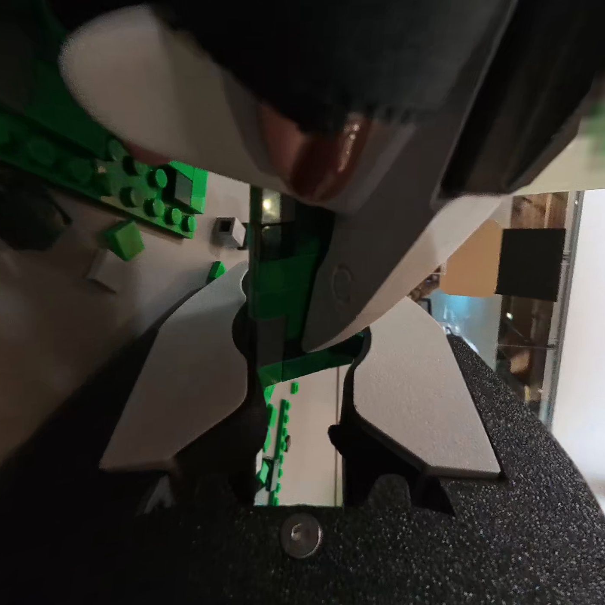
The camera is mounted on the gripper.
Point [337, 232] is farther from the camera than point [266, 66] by 3.6 cm.
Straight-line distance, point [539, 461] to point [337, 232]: 5.7 cm.
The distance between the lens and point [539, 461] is 6.3 cm.
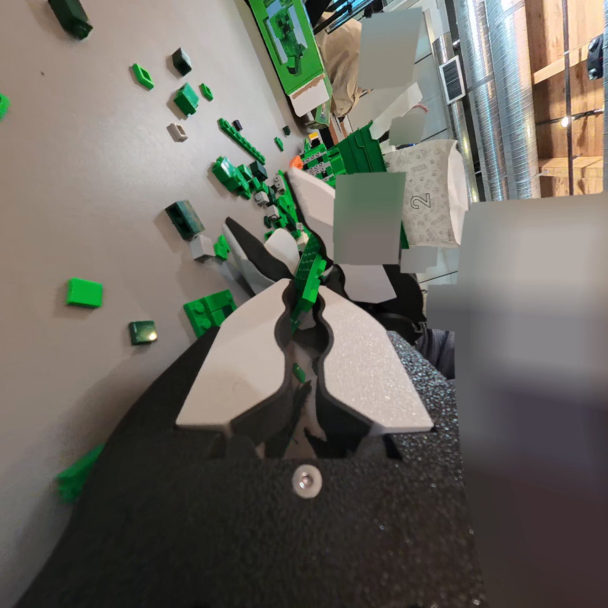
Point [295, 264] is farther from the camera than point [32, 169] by 10.2 cm.
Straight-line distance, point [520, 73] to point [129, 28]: 530.1 cm.
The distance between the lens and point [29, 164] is 7.8 cm.
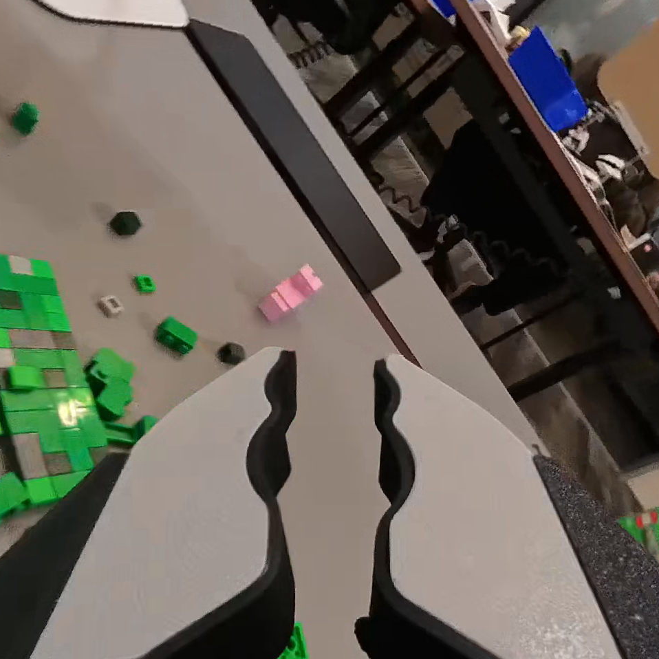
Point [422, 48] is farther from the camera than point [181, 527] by 376.6 cm.
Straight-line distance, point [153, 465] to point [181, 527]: 1.6 cm.
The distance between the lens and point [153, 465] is 8.9 cm.
